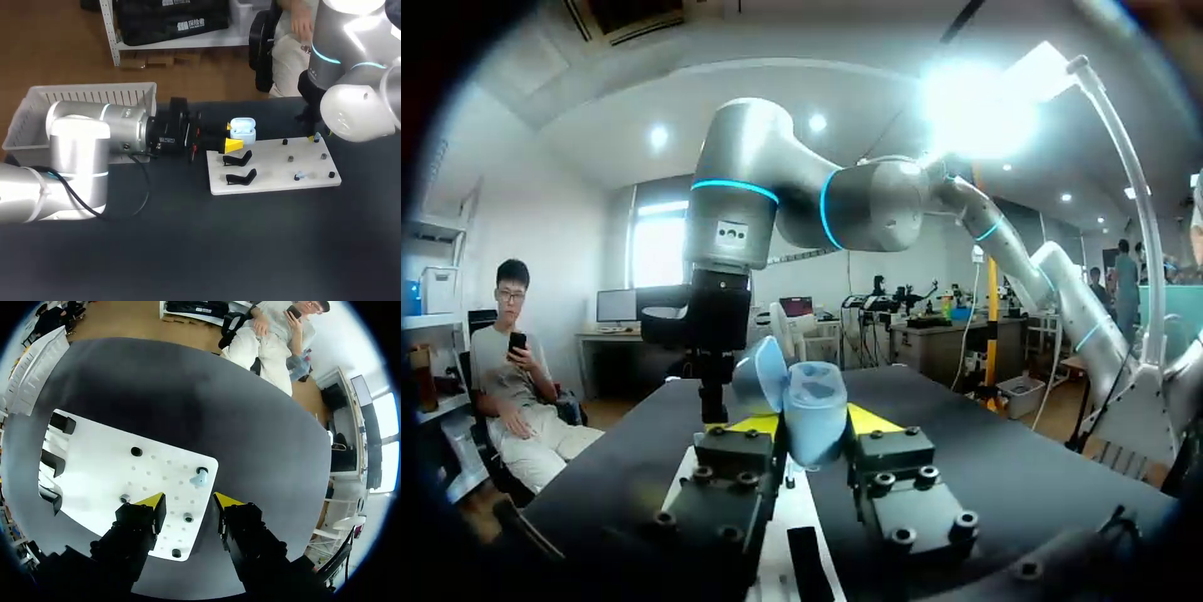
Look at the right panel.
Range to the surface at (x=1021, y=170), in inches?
Around 87.9 in.
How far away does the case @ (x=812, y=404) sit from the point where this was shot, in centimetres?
It's about 9.6 cm away.
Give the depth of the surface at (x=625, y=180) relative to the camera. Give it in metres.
Roughly 2.279 m.
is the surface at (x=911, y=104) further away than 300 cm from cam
No
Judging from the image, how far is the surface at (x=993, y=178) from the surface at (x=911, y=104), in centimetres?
Approximately 183.8 cm.
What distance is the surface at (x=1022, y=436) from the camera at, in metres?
About 0.259 m.
